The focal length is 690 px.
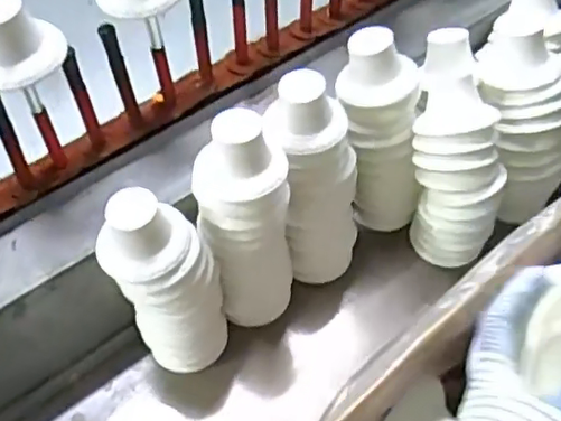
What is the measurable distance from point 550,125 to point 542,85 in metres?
0.050

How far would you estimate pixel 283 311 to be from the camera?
0.901 m

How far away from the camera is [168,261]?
2.282 ft

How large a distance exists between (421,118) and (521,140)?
0.129m

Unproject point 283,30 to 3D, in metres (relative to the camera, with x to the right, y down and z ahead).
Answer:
(0.004, -0.243, 0.928)

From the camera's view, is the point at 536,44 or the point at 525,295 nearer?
the point at 525,295

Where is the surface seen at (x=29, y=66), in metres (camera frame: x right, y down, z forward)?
(-0.239, -0.137, 0.649)

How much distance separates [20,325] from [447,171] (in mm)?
521

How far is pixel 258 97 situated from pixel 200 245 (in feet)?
0.844

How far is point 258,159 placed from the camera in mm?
693

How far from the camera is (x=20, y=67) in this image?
0.641 meters

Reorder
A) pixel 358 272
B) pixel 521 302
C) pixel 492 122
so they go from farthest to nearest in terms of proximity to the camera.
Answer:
pixel 358 272
pixel 492 122
pixel 521 302

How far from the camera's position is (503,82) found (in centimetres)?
84.6

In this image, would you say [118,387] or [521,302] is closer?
[521,302]

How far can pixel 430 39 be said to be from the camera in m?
0.893

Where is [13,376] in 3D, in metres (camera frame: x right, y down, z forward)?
(-0.312, 0.195, 0.799)

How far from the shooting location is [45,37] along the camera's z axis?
65.4cm

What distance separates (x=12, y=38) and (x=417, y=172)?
48.5cm

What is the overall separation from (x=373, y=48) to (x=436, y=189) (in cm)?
18.9

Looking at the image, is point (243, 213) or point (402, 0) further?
point (402, 0)

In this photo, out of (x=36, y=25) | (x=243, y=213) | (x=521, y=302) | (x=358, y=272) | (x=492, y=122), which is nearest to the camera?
(x=521, y=302)

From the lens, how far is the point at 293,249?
84.2 centimetres

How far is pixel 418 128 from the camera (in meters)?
0.829
